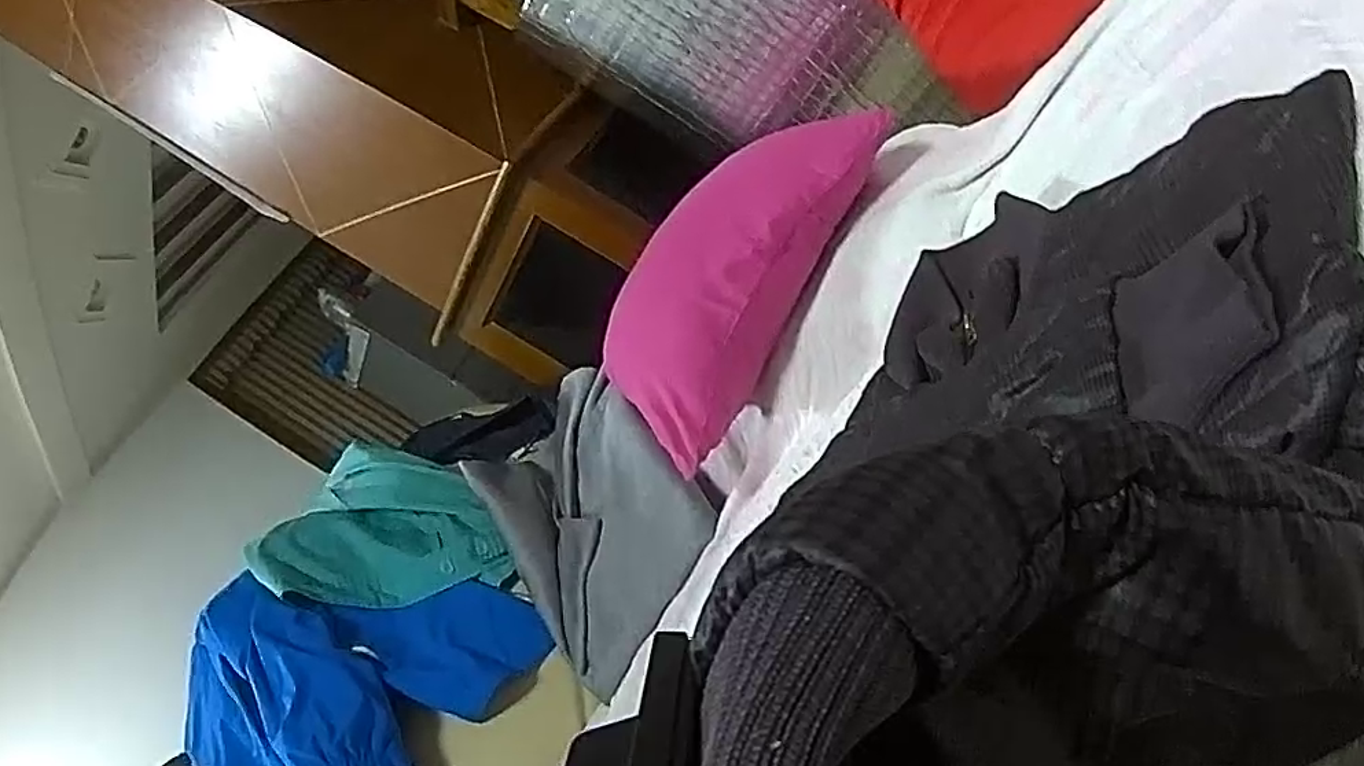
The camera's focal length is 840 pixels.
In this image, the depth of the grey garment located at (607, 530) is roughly 96.4 centimetres.
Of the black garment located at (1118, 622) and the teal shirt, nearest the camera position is the black garment.
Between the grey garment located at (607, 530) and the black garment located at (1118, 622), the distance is 87.2 centimetres.
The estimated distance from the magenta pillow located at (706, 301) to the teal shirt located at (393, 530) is 53.5 centimetres.
